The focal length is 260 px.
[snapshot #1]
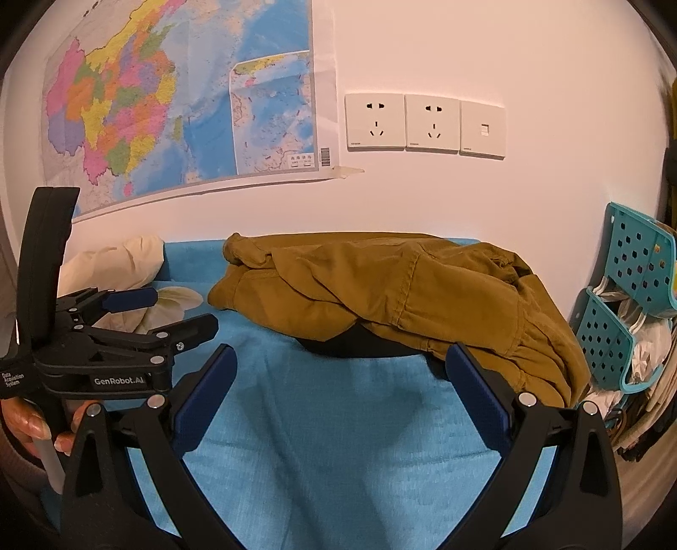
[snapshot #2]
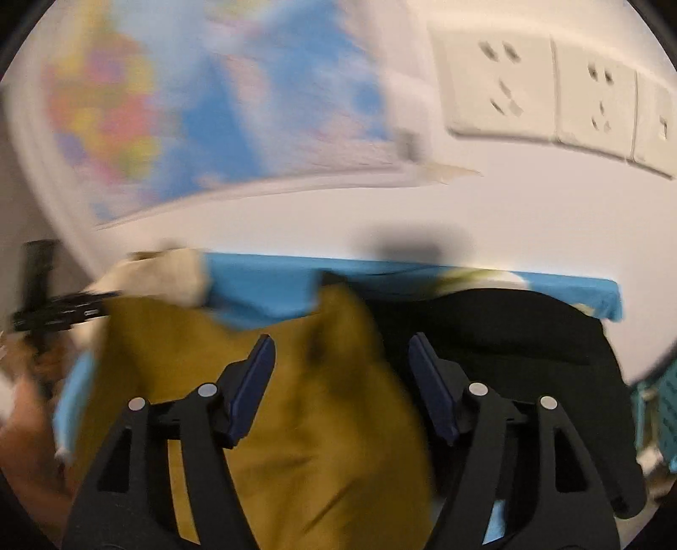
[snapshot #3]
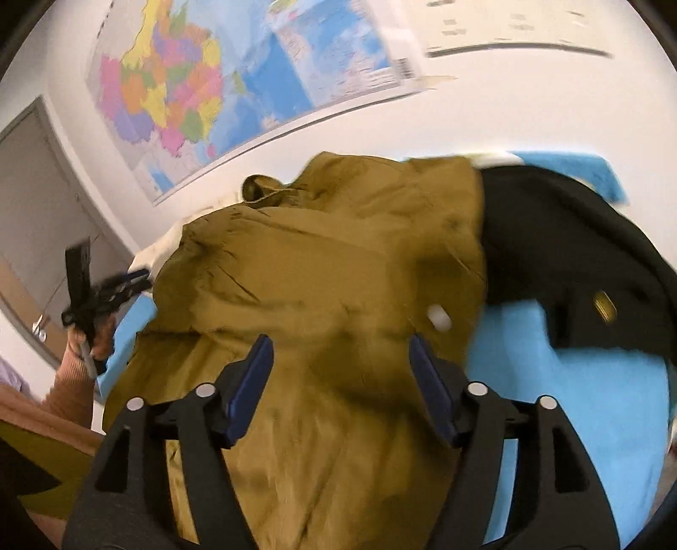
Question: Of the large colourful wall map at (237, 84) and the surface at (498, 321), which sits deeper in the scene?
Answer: The large colourful wall map at (237, 84)

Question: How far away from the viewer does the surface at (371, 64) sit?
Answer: Around 0.230 m

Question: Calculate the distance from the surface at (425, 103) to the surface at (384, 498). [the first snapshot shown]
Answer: Around 0.442 m

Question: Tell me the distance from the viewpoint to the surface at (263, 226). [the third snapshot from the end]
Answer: Around 0.399 m

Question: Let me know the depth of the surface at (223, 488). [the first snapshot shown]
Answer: Around 0.126 m

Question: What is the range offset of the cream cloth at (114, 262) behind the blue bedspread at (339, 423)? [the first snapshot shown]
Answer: Around 0.147 m

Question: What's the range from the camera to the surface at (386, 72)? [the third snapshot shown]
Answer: Around 0.229 m

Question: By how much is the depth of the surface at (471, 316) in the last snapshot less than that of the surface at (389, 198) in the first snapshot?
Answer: 0.192 m

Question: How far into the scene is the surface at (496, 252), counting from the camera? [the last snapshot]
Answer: Around 0.181 m

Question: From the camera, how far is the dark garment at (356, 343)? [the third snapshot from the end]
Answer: Around 0.258 m

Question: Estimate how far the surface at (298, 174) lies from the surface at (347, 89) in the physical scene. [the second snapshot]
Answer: Around 0.090 m

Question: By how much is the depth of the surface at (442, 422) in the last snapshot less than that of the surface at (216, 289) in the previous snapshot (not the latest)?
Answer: 0.334 m

